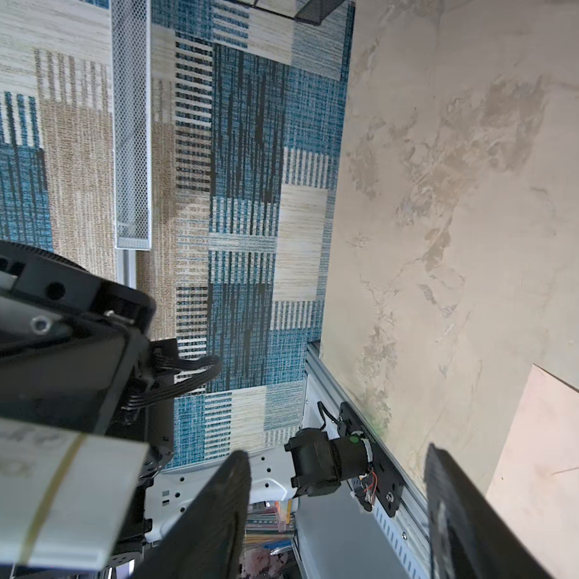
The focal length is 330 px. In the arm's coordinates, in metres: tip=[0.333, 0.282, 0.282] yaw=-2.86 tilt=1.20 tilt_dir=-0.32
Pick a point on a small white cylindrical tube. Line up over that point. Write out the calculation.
Small white cylindrical tube: at (6, 486)
Where the gripper would land: (334, 472)
Gap right in the picture: about -0.001 m
Gap up in the picture: about 0.011 m, ignoring height (the point only appears below the landing spot because of the viewpoint)
Picture right, in the arm's axes = (cos(yaw), sin(yaw)) = (cos(-2.86), sin(-2.86)) = (-0.961, -0.278)
Picture up, in the arm's axes = (-sin(yaw), cos(yaw)) = (0.278, -0.961)
Move = gap right * picture right + gap up * picture up = -0.001 * (-0.961, -0.278) + 0.011 * (0.278, -0.961) = (0.004, -0.010) m
Target = tip + move = (0.333, 0.282) + (0.004, -0.010) = (0.337, 0.272) m
Length of the move = sqrt(0.004^2 + (-0.010)^2) = 0.011 m
Lined up before moving (within 0.02 m)? 0.011 < 0.02, so yes
